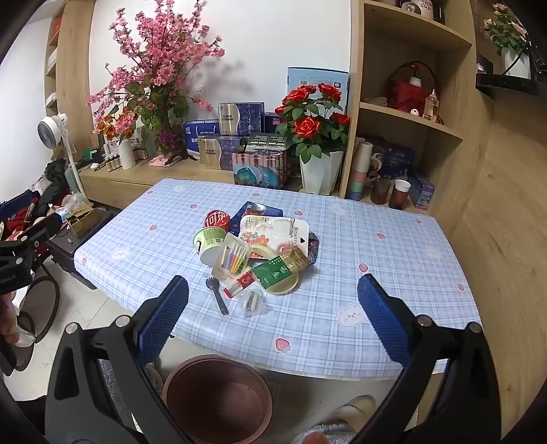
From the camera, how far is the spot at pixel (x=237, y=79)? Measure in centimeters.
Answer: 91.2 cm.
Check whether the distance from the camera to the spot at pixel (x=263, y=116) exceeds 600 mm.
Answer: Yep.
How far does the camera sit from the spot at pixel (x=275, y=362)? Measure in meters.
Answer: 0.307 m.
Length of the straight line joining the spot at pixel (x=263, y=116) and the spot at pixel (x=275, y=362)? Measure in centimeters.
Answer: 91.5 cm.
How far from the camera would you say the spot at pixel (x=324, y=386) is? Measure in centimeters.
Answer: 59.3 cm.
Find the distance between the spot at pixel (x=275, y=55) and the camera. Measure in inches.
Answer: 31.3 in.
